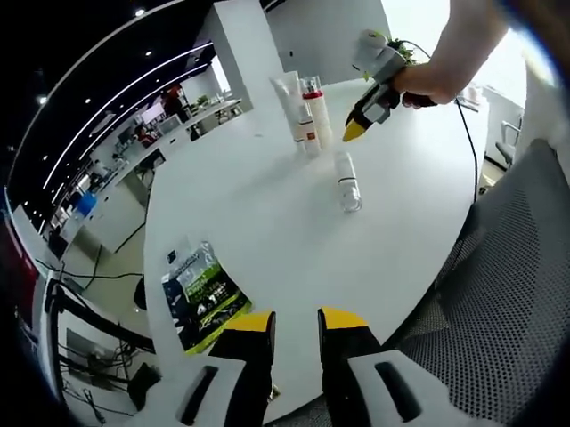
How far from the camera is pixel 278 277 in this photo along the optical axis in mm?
216

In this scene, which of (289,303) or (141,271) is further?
(141,271)

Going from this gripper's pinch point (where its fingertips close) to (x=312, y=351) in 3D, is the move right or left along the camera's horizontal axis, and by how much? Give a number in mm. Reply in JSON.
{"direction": "right", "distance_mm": 20}

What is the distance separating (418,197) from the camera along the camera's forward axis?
238mm

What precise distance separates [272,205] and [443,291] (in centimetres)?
27.9

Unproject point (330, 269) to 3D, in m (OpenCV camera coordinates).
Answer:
(0.042, 0.051, 0.205)

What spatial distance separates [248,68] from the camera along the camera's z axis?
187.5 centimetres

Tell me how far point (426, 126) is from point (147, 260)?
2.575 ft

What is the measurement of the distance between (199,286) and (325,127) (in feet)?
1.28

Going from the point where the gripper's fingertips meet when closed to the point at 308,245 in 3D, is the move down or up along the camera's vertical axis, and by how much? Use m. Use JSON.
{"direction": "up", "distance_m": 0.024}

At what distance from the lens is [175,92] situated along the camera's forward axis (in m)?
3.23

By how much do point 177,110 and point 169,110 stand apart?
0.696ft

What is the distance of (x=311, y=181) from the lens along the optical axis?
323 mm

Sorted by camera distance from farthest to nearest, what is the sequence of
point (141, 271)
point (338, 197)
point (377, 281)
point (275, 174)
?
point (141, 271), point (275, 174), point (338, 197), point (377, 281)

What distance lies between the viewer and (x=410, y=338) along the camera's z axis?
0.14m

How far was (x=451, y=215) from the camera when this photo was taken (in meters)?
0.20

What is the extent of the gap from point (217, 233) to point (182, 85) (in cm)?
554.1

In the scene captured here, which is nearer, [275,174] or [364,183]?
[364,183]

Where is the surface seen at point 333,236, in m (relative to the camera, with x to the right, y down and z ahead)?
(0.050, 0.014, 0.235)

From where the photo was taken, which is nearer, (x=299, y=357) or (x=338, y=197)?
(x=299, y=357)

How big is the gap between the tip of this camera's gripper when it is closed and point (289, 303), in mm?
76

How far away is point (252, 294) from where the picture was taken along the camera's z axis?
8.24 inches

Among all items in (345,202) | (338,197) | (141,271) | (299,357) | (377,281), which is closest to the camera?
(299,357)

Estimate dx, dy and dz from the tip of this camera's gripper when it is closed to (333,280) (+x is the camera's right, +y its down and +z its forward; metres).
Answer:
(0.046, 0.011, 0.072)

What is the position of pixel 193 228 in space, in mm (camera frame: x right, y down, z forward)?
(-194, 6, 328)

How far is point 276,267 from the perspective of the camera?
0.742 feet

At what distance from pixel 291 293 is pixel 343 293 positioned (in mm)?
57
